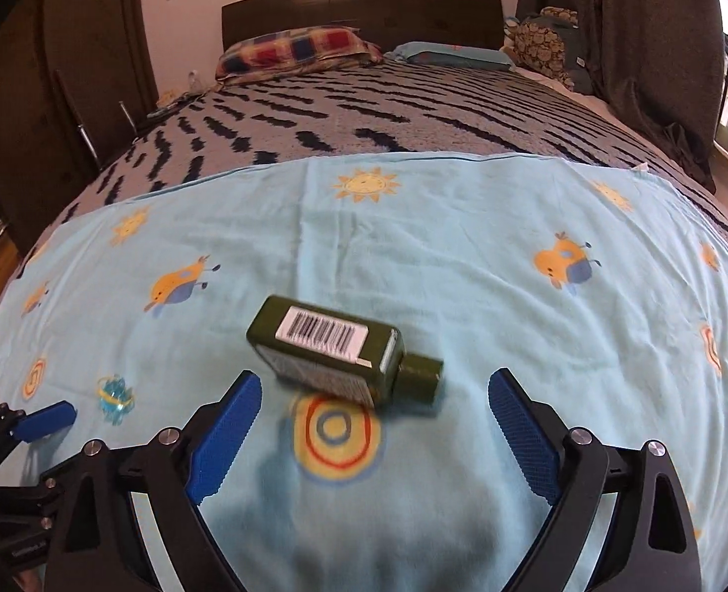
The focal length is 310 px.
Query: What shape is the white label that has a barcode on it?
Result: Rectangular
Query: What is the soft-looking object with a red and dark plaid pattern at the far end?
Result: It is a pillow.
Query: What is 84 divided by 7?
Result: 12
Query: What's the distance to the bed at column 373, row 114 from the camera position? [centimeters]
Result: around 43.8 cm
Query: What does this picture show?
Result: A dark green bottle lies on a light blue patterned sheet on a bed, with black and blue gripper jaws in the foreground.
